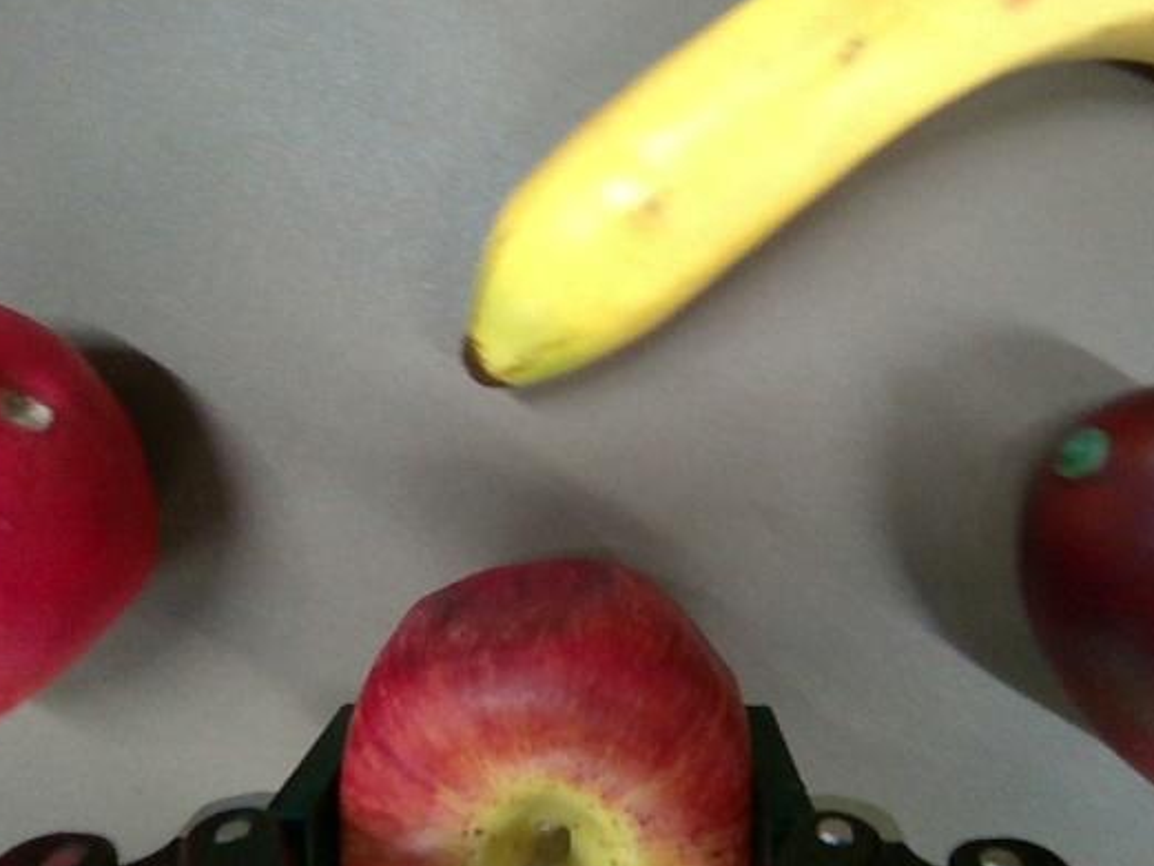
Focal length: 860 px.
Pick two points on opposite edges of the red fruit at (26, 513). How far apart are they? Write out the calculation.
True size ≈ 6.6 cm
Edges: (26, 317), (26, 698)
Apparent size = 698 - 317 = 381 px
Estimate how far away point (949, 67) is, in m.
0.134
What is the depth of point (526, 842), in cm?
12.1
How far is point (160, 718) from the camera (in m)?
0.189
